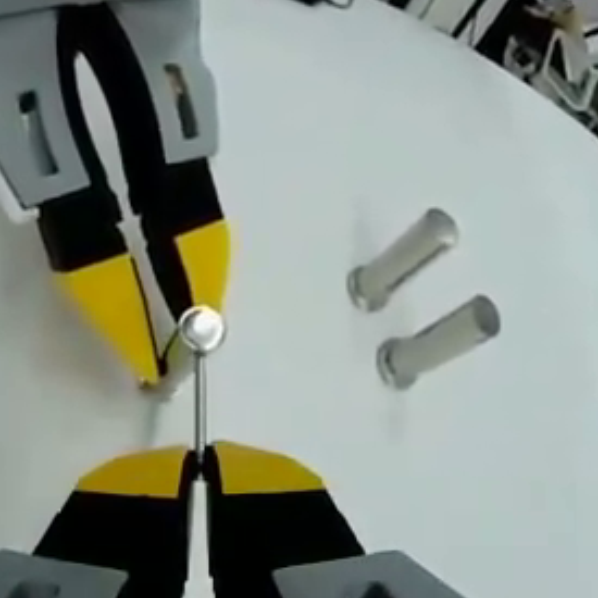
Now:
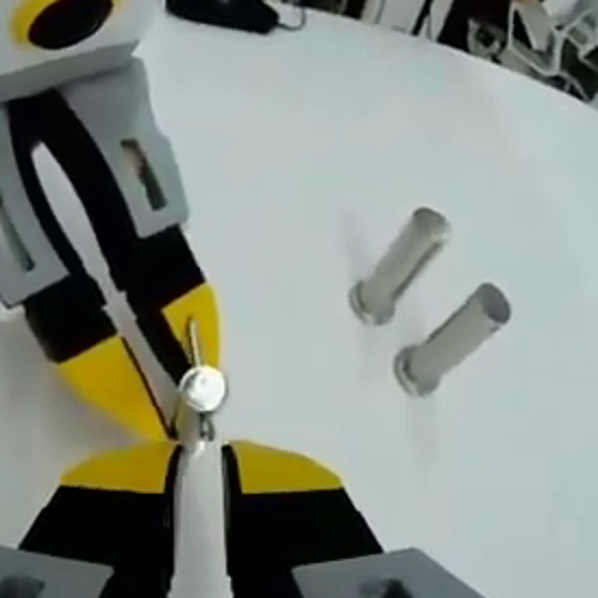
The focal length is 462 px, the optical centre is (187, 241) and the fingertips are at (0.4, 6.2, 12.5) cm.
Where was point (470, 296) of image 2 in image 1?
[463, 303]
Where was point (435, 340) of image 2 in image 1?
[421, 338]
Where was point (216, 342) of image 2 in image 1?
[222, 284]
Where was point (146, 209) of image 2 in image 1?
[178, 137]
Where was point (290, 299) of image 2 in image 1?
[292, 269]
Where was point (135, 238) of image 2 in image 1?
[162, 162]
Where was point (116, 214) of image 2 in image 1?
[147, 135]
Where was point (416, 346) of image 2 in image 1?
[401, 340]
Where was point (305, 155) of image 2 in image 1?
[331, 132]
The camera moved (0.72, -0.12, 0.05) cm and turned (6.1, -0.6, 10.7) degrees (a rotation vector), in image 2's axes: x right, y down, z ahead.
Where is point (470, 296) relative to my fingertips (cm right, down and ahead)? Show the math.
Match in image 1: (463, 303)
Lens distortion: too large to triangulate
Depth by eye ≈ 16.0 cm
Right of the camera ≈ 11.4 cm
Down from the camera ≈ 2.2 cm
From the fingertips = (right, down, depth) - fingertips = (11.4, 2.2, 16.0) - (0.4, 6.2, 12.5) = (11.0, -4.0, 3.5) cm
Between the fingers? no
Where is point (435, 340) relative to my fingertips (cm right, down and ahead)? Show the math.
Match in image 1: (421, 338)
Lens distortion: too large to triangulate
Depth by eye ≈ 17.7 cm
Right of the camera ≈ 10.8 cm
Down from the camera ≈ 4.3 cm
From the fingertips = (right, down, depth) - fingertips = (10.8, 4.3, 17.7) - (0.4, 6.2, 12.5) = (10.4, -1.9, 5.2) cm
Between the fingers? no
